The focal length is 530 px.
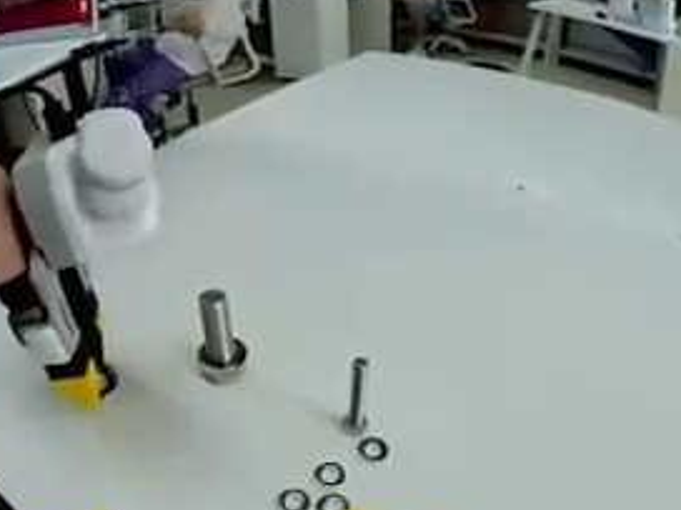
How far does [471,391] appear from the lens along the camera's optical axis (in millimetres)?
362

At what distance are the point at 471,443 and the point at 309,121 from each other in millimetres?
606

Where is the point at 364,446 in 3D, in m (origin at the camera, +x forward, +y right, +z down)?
(0.320, 0.019, 0.119)

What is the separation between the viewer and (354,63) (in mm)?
1150

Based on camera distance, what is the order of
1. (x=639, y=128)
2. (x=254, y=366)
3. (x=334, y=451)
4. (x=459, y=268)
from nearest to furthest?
(x=334, y=451) < (x=254, y=366) < (x=459, y=268) < (x=639, y=128)

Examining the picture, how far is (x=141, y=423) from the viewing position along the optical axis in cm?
32.5

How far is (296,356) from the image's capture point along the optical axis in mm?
388

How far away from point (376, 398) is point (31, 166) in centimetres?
26.3

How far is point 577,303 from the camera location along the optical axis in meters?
0.447

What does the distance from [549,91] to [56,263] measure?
104.9cm

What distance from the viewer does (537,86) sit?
1052 millimetres

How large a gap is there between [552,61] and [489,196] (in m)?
4.933

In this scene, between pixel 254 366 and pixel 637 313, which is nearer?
pixel 254 366

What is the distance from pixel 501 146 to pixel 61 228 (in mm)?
652

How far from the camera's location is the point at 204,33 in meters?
2.224

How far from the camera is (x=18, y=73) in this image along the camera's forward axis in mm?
530

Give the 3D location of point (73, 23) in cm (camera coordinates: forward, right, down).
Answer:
(61.8, -34.9, -33.3)

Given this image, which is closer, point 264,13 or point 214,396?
point 214,396

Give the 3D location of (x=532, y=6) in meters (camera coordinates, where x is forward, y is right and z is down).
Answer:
(2.805, 1.235, -1.469)

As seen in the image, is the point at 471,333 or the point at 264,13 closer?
the point at 471,333

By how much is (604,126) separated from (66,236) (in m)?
0.919

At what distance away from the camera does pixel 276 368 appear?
0.375m

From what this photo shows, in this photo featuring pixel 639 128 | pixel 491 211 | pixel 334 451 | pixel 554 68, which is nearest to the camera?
pixel 334 451
